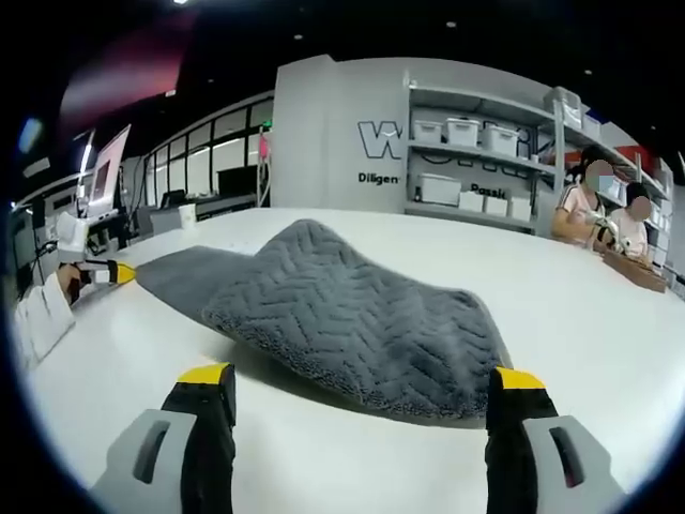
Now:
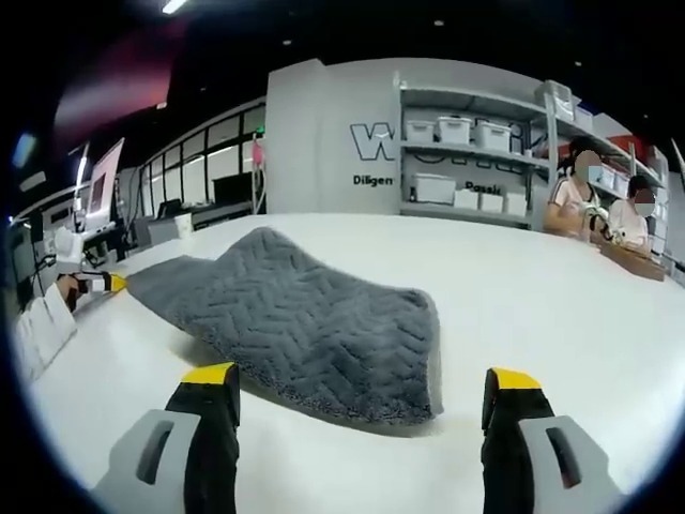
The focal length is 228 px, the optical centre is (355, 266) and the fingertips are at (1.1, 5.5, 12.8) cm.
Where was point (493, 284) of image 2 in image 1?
[502, 287]
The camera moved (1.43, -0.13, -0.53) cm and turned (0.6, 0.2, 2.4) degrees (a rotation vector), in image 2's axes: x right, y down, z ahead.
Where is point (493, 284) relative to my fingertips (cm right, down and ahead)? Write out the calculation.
Same point in image 1: (502, 287)
Lens distortion: too large to triangulate
Depth by eye: about 29.8 cm
Right of the camera: about 21.0 cm
Down from the camera: about 2.7 cm
From the fingertips = (right, down, depth) - fingertips = (21.0, 2.7, 29.8) - (1.1, 5.5, 12.8) = (19.9, -2.8, 17.0) cm
Between the fingers? no
